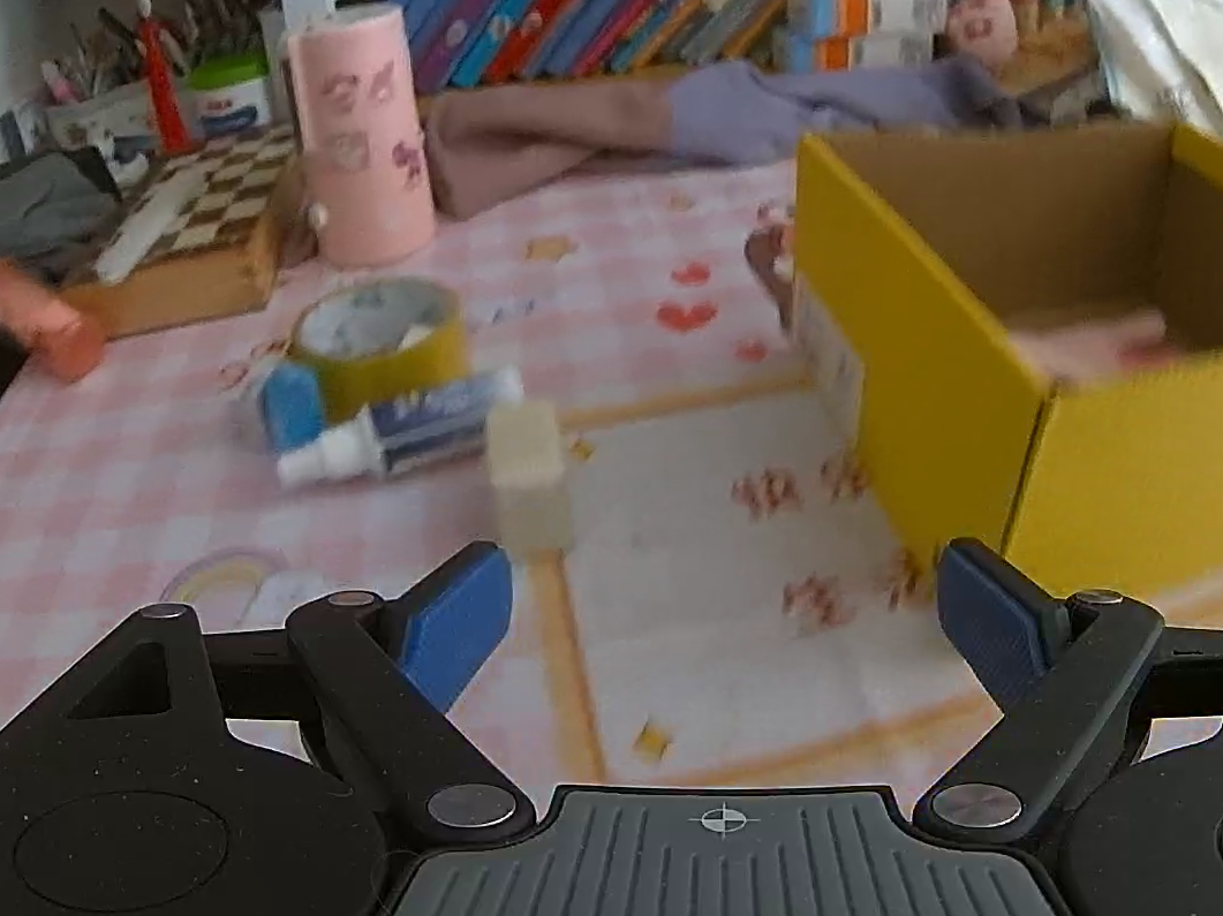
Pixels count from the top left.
To fit around the pale eraser-like block at [528, 468], the fingers should spread 1.1in.
In the real world, the longest dimension of the pale eraser-like block at [528, 468] is about 2.4in.
The camera is separated from the chessboard at [214, 260] by 18.4in.
The photo places the pale eraser-like block at [528, 468] at a depth of 12.3in.
